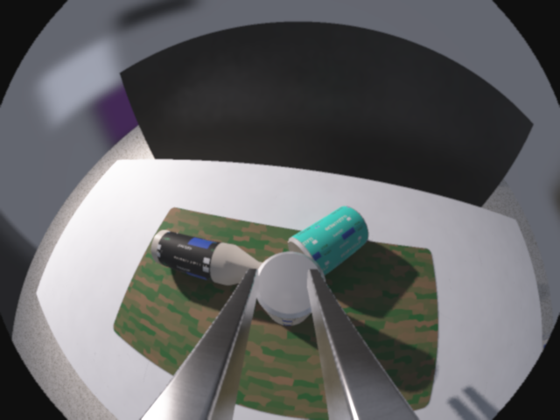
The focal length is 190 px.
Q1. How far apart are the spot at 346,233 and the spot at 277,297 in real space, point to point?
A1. Roughly 14.2cm.

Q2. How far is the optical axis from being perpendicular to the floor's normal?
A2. Roughly 51 deg.

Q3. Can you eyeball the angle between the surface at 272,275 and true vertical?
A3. Roughly 90 deg.

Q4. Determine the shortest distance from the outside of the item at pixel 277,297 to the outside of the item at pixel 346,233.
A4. Roughly 1.3cm.

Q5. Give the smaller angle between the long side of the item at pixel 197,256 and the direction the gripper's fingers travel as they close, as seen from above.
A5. Roughly 9 deg.

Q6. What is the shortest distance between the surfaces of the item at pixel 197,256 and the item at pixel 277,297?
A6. Roughly 0.5cm.

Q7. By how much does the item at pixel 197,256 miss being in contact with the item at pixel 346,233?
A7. Roughly 3.4cm.

